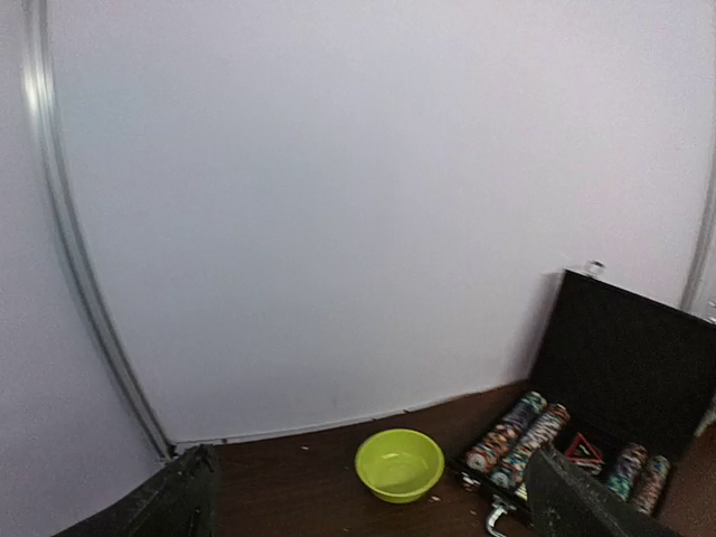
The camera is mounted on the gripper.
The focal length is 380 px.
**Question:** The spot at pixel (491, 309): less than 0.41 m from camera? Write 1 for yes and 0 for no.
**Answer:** 0

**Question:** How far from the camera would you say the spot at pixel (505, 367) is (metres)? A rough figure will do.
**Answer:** The spot at pixel (505, 367) lies at roughly 0.63 m from the camera.

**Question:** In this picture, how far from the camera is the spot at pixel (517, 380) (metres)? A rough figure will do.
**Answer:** From the lens, the spot at pixel (517, 380) is about 0.65 m away.

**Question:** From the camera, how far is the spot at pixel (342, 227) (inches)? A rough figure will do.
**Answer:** From the lens, the spot at pixel (342, 227) is about 18 in away.

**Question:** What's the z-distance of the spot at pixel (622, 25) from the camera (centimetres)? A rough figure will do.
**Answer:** From the viewpoint of this photo, the spot at pixel (622, 25) is 41 cm away.

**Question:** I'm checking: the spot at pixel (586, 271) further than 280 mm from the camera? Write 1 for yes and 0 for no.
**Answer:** 1

